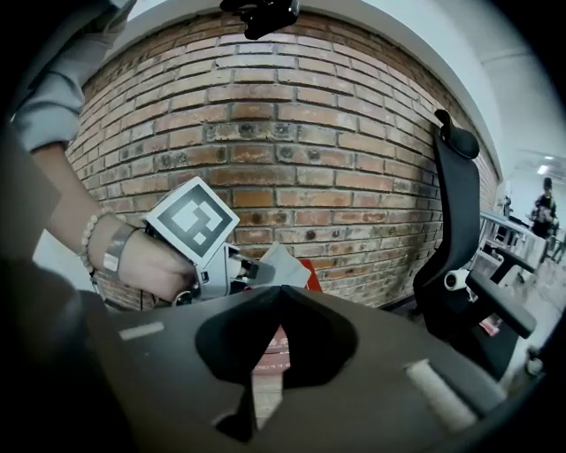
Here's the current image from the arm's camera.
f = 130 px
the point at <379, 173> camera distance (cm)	38.4
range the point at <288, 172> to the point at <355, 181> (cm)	21.7
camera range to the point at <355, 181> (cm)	38.4
